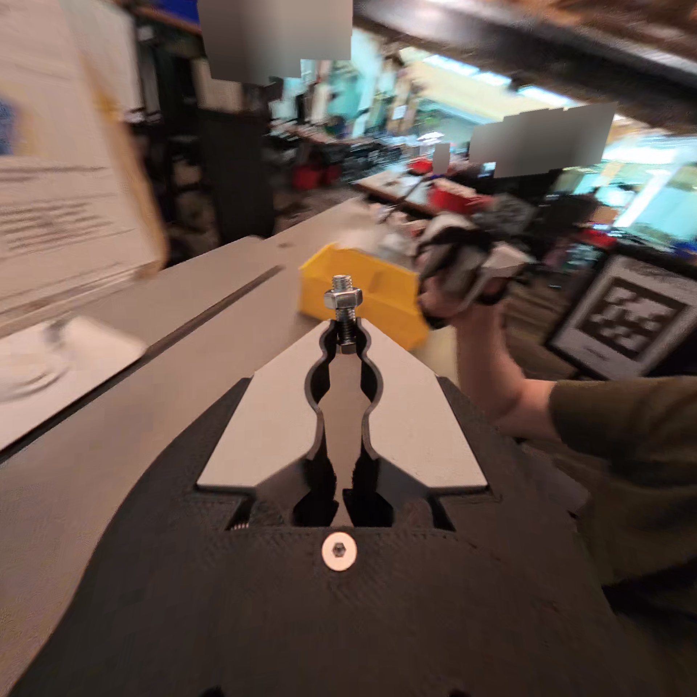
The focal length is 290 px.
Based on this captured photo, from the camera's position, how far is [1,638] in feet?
0.698

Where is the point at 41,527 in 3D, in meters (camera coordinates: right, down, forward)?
(-0.278, 0.162, 0.265)

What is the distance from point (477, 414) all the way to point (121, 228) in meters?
0.437

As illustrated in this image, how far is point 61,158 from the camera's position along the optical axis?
0.947ft

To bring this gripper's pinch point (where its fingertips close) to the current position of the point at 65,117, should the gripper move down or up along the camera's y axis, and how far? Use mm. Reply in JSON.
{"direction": "up", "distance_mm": 213}

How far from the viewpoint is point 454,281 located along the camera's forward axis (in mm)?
298

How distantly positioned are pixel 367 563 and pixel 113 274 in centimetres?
41.8

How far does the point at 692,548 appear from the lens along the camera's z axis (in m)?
0.299

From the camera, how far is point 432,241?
0.216 meters

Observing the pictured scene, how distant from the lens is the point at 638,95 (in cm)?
435.2

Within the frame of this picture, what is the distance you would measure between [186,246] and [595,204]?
300.6cm

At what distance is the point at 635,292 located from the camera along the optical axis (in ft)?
2.200

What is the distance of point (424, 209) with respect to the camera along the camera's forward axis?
1.825m

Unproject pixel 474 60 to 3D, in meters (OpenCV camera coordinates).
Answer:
(2.070, -4.741, 4.812)

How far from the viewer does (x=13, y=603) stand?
22.7cm

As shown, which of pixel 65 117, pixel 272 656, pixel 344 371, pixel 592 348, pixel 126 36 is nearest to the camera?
pixel 272 656

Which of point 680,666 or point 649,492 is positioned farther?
point 649,492

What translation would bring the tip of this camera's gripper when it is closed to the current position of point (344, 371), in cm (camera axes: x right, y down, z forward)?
(-0.7, 5.6, 39.0)

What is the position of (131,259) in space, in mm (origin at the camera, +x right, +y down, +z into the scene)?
(-267, -110, 360)

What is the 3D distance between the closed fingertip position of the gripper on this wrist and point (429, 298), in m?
0.184

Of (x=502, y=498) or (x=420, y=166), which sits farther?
(x=420, y=166)

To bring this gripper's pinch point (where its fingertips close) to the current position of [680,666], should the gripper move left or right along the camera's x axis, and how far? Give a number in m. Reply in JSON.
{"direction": "right", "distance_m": 0.305}

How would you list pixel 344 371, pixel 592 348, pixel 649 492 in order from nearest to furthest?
pixel 649 492 < pixel 344 371 < pixel 592 348

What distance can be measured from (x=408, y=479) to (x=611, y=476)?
498 mm

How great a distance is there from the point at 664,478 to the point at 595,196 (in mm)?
2679

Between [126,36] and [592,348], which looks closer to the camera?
[592,348]

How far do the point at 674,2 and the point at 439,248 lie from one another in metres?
6.514
